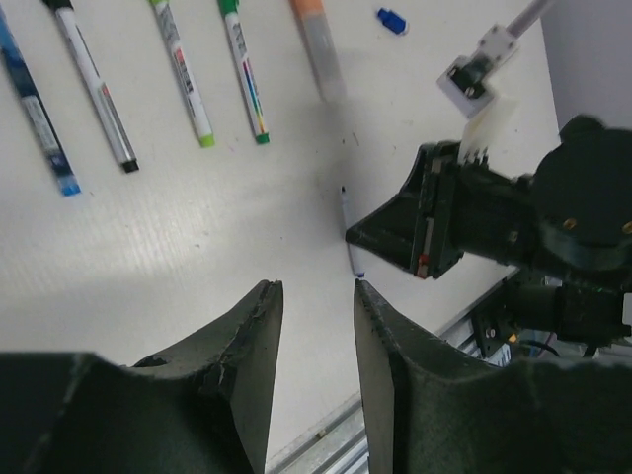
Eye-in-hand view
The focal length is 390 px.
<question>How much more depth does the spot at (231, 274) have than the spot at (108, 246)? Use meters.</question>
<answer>The spot at (231, 274) is more remote from the camera than the spot at (108, 246) by 0.050 m.</answer>
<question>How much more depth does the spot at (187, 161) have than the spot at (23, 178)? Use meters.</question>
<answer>The spot at (187, 161) is more remote from the camera than the spot at (23, 178) by 0.058 m.</answer>
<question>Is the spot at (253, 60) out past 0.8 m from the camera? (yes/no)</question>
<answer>No.</answer>
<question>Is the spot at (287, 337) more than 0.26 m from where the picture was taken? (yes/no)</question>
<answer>Yes.</answer>
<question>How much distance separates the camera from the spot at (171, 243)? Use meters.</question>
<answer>Measured from the camera, the spot at (171, 243) is 0.271 m away.</answer>
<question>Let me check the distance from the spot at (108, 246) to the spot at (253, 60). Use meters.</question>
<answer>A string stretched from the spot at (108, 246) to the spot at (253, 60) would measure 0.184 m.</answer>
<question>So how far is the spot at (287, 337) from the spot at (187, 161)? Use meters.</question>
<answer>Between the spot at (287, 337) and the spot at (187, 161), the distance is 0.162 m.</answer>
